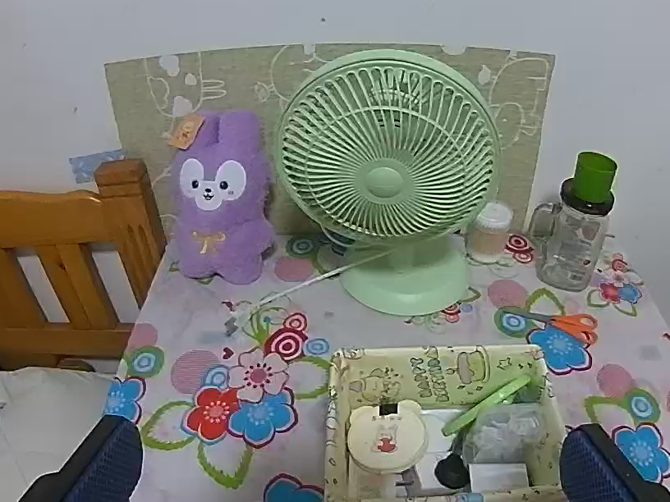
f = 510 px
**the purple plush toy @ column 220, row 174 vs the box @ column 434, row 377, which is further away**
the purple plush toy

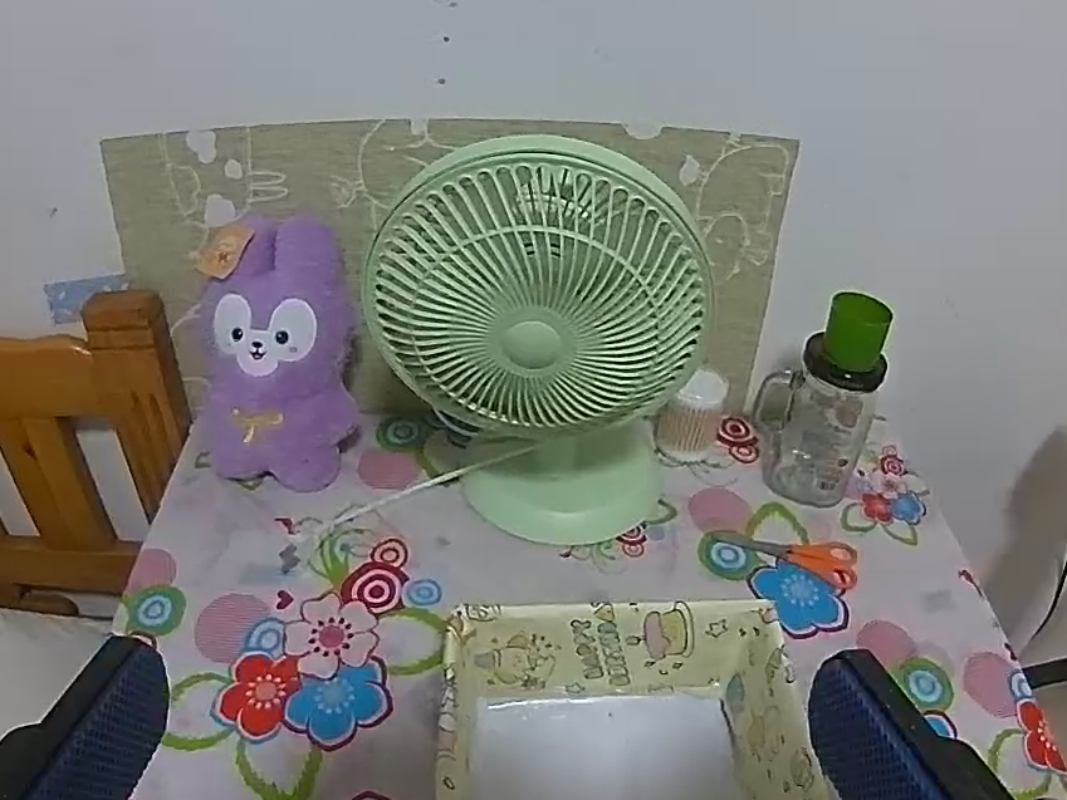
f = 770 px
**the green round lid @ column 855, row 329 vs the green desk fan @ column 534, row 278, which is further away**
the green round lid

